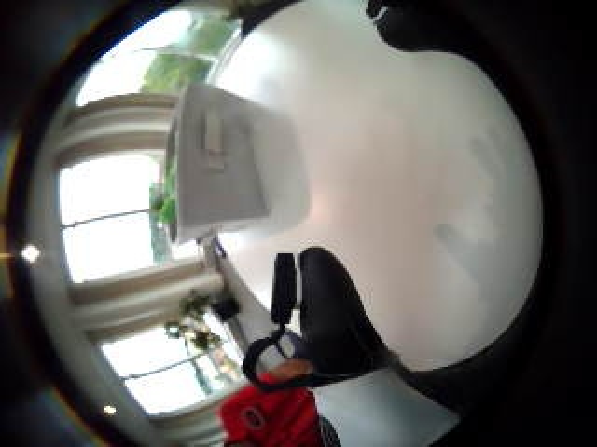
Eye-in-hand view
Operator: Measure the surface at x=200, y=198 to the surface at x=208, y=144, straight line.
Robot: 8.6 cm
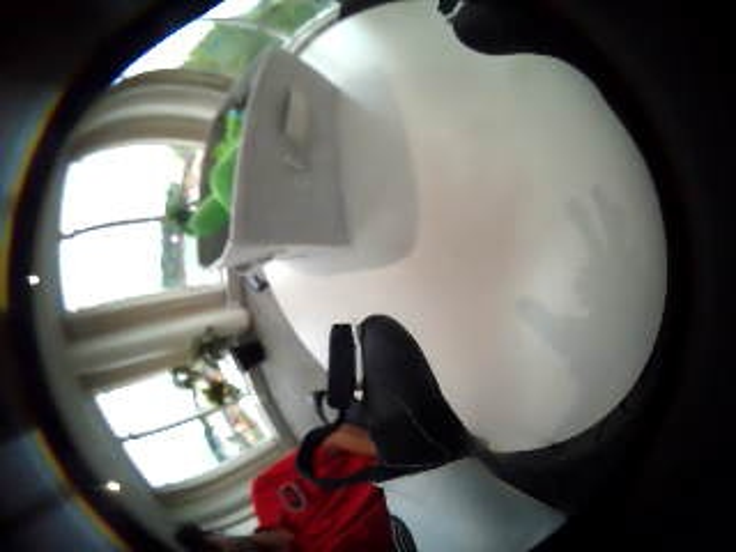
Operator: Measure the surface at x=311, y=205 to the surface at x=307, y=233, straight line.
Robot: 3.4 cm
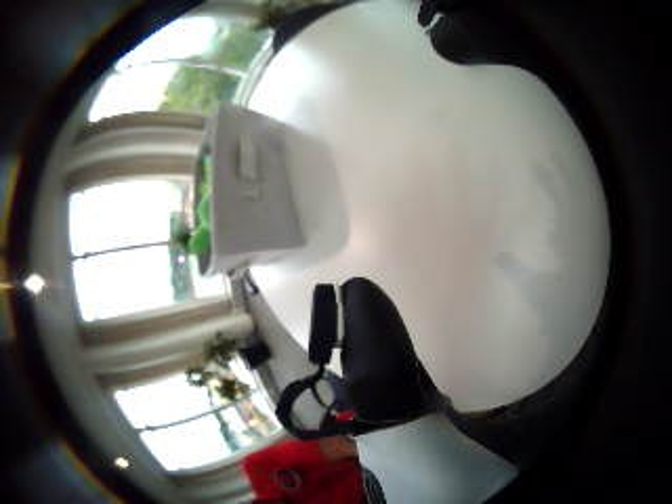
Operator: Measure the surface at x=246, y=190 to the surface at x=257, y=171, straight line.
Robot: 4.6 cm
